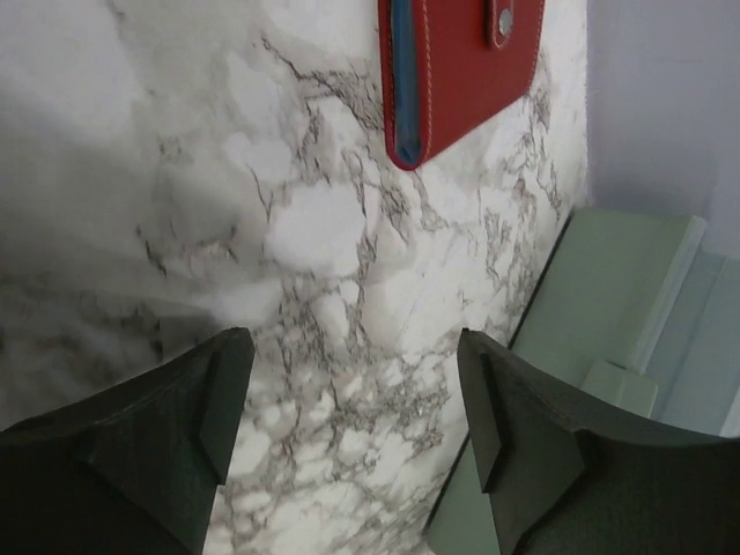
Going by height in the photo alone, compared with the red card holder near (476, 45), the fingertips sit lower.
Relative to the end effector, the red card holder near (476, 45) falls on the right.
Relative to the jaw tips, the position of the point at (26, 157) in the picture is higher.
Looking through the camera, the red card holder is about 18.8cm away.
